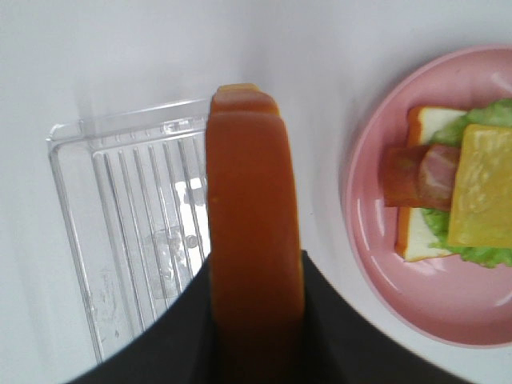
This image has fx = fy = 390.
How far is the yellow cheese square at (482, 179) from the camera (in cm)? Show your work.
Real size ≈ 8.1 cm
Opposite edges: (479, 245), (485, 126)
Size in the image = √((485 − 479)² + (245 − 126)²) = 119 px
Depth = focal length × real size ÷ size in the image = 390 × 8.1 ÷ 119 = 26.5 cm
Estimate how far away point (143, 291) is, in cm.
30.1
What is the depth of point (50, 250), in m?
0.295
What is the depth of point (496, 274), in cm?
30.7
